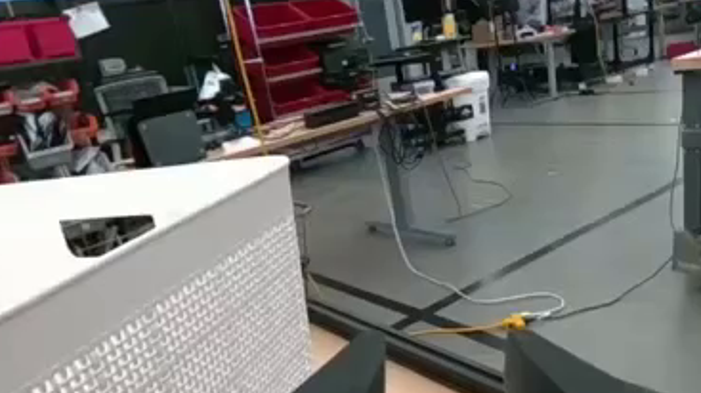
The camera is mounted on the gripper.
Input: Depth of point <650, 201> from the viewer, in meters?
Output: 3.401
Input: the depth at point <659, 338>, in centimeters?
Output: 207.3
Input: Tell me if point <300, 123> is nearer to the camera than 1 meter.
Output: no
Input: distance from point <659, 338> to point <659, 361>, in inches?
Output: 5.9
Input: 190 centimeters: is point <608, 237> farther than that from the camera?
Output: yes
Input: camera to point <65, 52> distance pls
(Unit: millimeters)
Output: 2283
